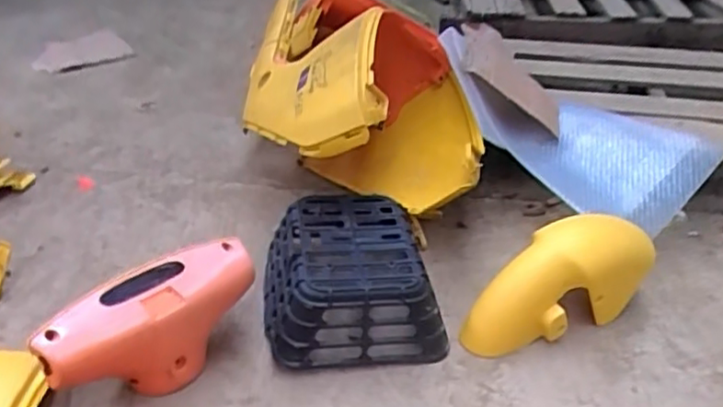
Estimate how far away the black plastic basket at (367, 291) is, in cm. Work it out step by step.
Edges: (264, 320), (443, 321)
Physical span ≈ 28.1 cm
Span in the image = √((443 − 264)² + (321 − 320)²) = 179 px
Focal length ≈ 640 px
Distance = focal length × physical span ÷ span in the image = 640 × 28.1 ÷ 179 = 100.5 cm
